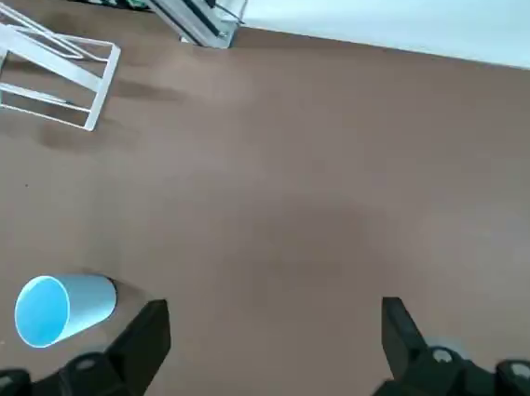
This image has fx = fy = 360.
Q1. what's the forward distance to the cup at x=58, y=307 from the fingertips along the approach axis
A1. Still 27.4 centimetres.

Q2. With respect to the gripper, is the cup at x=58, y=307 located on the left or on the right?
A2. It's left for the cup at x=58, y=307.

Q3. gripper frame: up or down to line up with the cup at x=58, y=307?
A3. It's down.

